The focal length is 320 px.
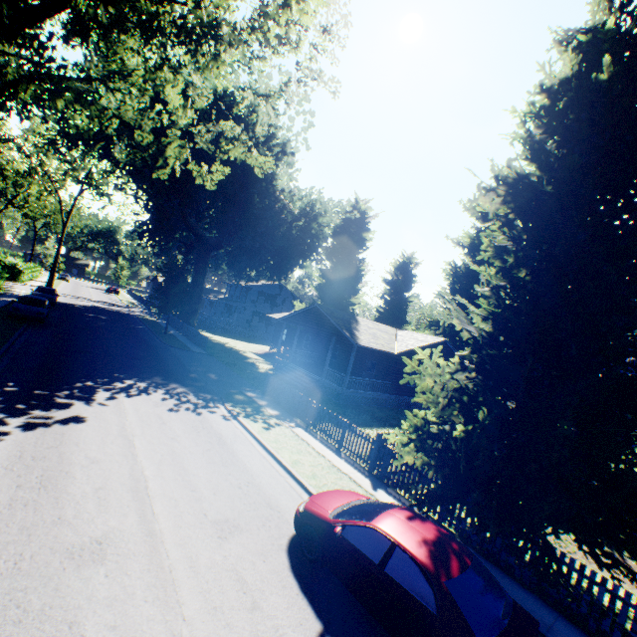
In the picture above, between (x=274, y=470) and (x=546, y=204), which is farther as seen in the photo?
(x=274, y=470)

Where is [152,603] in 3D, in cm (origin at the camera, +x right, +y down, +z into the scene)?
(-271, 466, 520)

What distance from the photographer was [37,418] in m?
9.96

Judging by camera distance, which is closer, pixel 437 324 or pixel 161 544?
pixel 161 544

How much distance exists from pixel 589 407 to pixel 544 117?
8039 millimetres

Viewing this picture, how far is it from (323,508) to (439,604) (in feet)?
9.52

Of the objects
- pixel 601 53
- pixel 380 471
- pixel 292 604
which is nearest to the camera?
pixel 292 604

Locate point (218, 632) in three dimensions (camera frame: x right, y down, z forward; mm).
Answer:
(-1579, 4957, 5027)

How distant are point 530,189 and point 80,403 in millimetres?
16572

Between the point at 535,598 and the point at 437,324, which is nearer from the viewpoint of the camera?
the point at 535,598

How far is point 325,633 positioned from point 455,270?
3365 cm

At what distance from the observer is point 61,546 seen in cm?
578

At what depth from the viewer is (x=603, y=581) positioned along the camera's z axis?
7113 mm

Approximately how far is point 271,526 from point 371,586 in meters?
2.96

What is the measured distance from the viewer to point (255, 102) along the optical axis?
108 ft

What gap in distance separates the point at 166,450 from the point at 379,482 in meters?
7.44

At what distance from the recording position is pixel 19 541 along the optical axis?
5668 millimetres

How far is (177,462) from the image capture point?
31.4 feet

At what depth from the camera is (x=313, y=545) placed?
706 centimetres

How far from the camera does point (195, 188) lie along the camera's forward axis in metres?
30.2

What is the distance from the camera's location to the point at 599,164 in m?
8.02

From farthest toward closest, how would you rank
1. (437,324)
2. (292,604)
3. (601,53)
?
1. (437,324)
2. (601,53)
3. (292,604)

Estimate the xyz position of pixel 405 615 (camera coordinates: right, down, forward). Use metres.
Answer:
(1.45, 4.96, 5.32)
